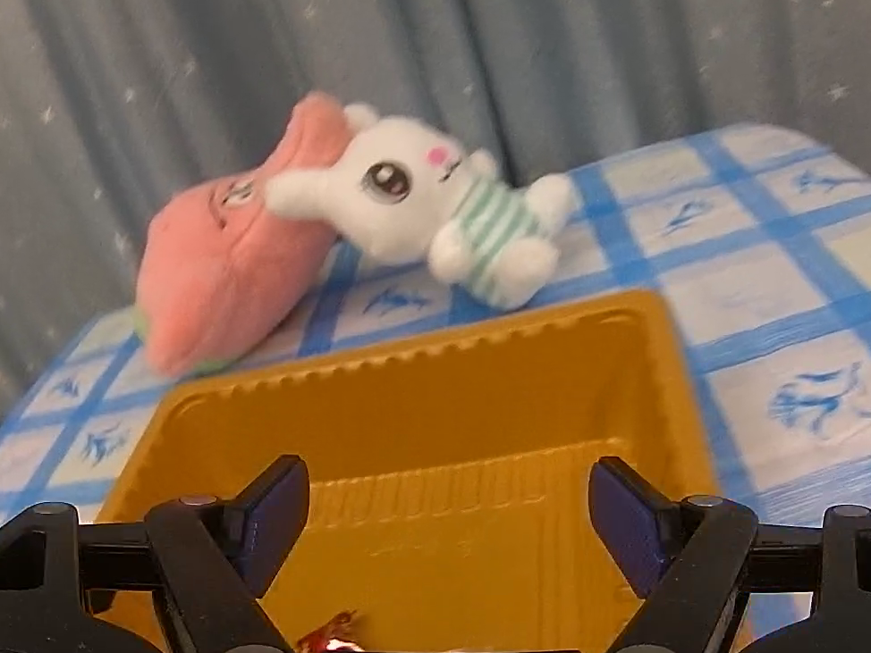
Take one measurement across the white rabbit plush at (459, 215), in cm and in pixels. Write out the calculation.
Actual size ≈ 15.1 cm
Endpoints: (330, 167), (557, 251)
Size in pixels = √((557 - 330)² + (251 - 167)²) = 242 px
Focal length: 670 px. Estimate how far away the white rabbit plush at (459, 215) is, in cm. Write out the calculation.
Depth = focal length × actual size / size in pixels = 670 × 15.1 / 242 = 41.8 cm
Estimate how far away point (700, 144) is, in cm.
57.9
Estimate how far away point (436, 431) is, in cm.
32.4
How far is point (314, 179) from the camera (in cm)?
40.9
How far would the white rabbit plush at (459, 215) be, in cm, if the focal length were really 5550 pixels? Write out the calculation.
Depth = focal length × actual size / size in pixels = 5550 × 15.1 / 242 = 346.3 cm
